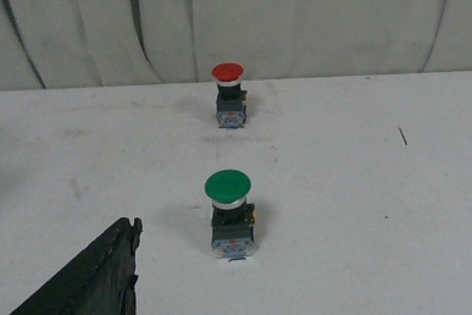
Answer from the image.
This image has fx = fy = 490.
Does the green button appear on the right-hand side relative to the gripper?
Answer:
No.
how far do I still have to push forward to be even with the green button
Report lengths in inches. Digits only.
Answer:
9.9
